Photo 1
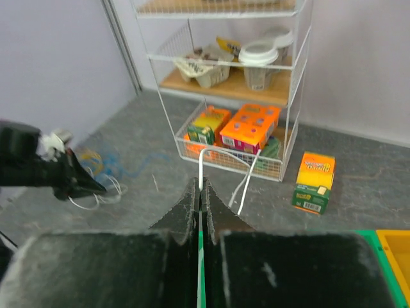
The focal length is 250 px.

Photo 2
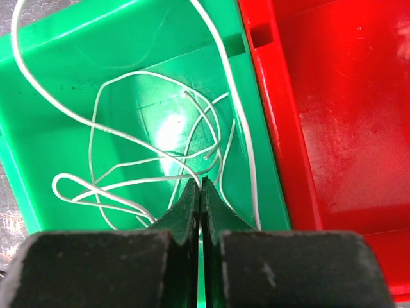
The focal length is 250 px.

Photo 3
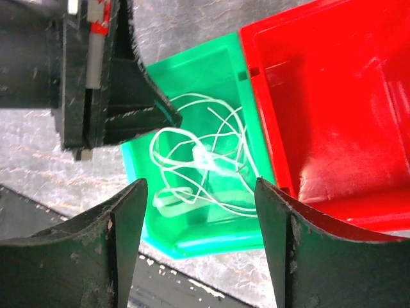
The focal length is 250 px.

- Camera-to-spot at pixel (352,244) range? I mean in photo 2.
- ~33 millimetres
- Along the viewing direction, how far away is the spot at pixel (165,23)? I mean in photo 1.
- ~835 millimetres
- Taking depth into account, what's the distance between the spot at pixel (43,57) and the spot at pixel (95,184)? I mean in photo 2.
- ~78 millimetres
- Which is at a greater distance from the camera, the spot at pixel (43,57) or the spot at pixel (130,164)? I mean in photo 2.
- The spot at pixel (130,164)
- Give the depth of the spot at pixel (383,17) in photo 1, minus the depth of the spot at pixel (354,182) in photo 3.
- 312 millimetres
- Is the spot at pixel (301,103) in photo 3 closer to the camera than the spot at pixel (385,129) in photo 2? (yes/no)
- No
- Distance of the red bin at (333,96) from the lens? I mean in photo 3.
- ~233 millimetres
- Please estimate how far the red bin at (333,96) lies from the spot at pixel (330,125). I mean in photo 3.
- ~28 millimetres
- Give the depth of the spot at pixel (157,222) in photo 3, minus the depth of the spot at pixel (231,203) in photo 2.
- 54 millimetres
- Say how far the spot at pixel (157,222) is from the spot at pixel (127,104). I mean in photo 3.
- ~108 millimetres
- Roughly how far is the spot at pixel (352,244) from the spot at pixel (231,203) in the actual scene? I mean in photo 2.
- ~139 millimetres
